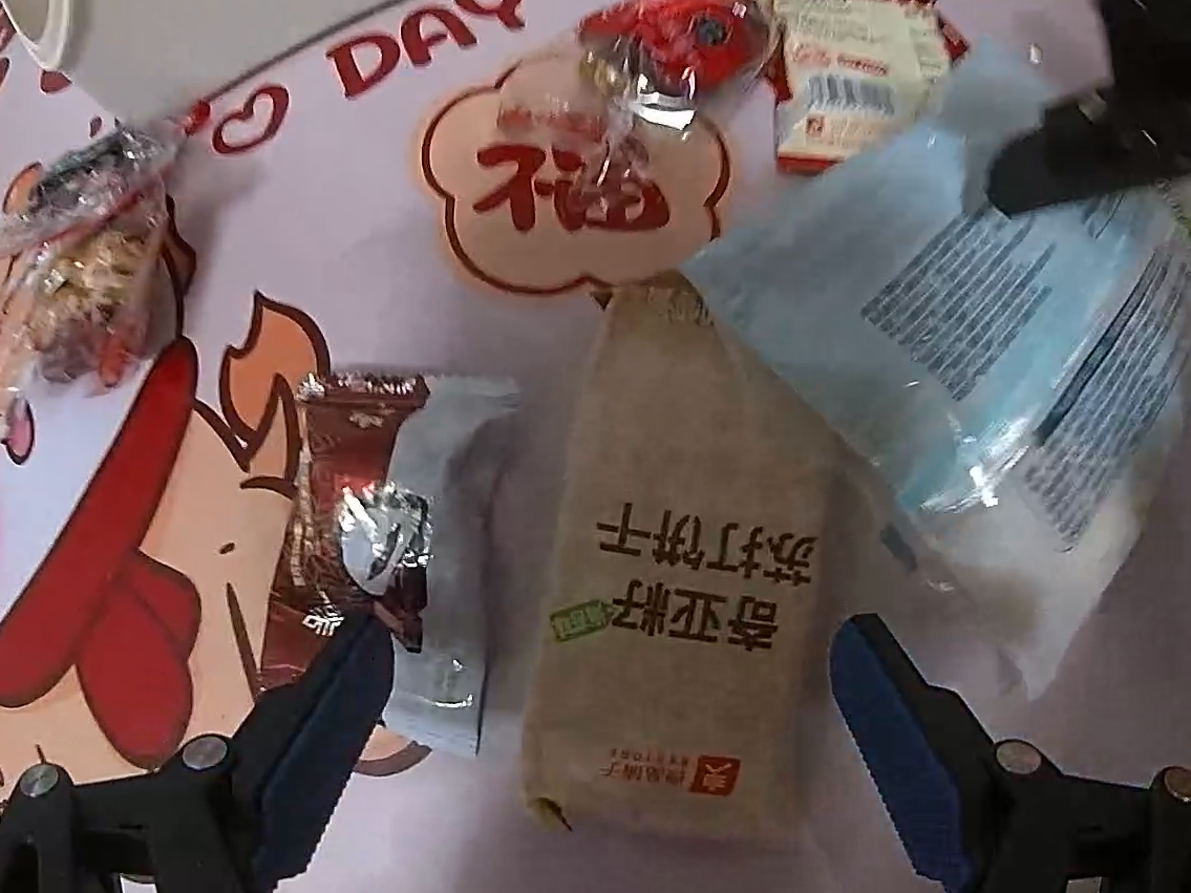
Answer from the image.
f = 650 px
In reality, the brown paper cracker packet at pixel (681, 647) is 0.055 m wide.
